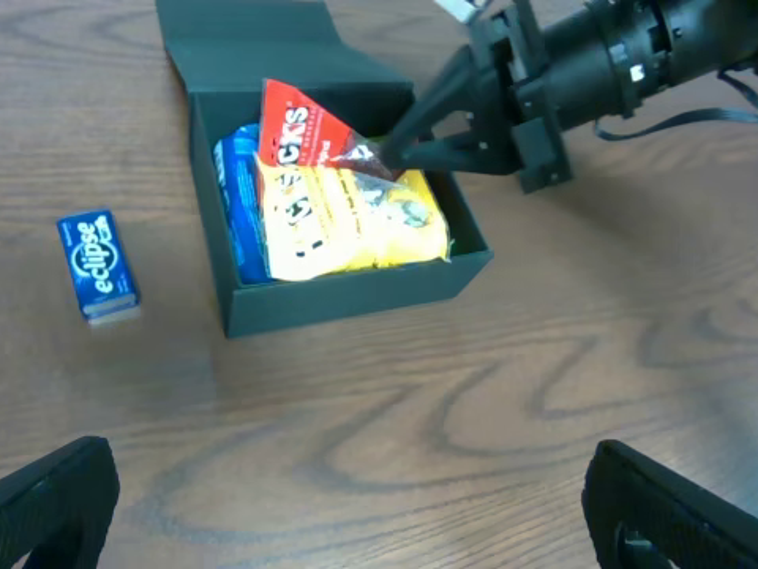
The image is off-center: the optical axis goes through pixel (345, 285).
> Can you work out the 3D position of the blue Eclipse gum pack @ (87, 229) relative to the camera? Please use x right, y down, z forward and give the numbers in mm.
[-194, -41, 382]
